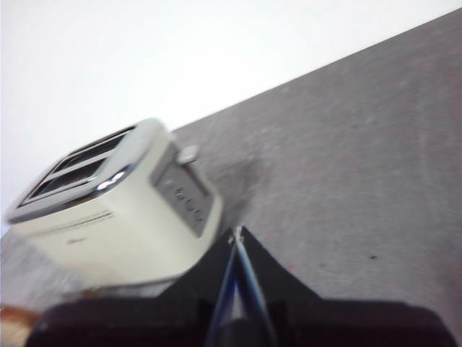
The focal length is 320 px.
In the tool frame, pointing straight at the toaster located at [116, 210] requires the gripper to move down.
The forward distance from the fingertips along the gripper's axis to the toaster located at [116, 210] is 21.4 centimetres.
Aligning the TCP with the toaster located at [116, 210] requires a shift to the left.
